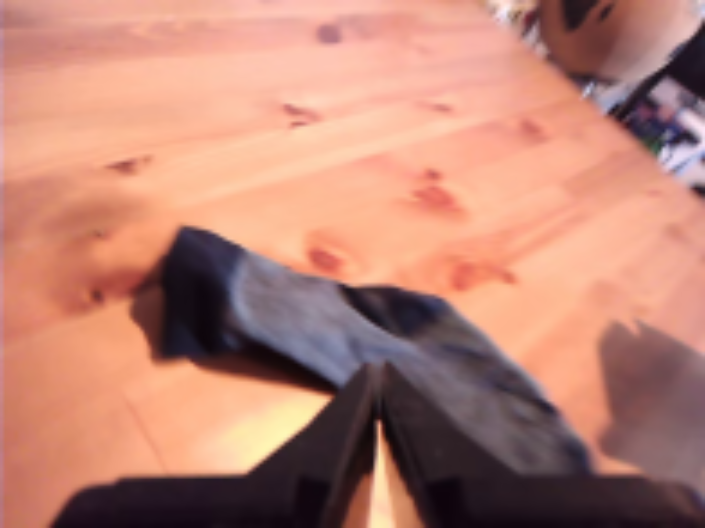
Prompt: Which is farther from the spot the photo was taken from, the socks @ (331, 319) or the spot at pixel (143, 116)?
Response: the spot at pixel (143, 116)

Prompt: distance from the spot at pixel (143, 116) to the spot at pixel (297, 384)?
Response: 22.8 cm

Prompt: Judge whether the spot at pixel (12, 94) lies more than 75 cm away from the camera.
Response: no

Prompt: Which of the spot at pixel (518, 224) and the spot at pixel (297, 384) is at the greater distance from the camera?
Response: the spot at pixel (518, 224)

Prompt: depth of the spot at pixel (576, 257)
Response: 43.5 cm

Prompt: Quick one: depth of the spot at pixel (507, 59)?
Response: 62.7 cm

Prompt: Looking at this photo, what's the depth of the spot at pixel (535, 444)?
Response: 29.3 cm

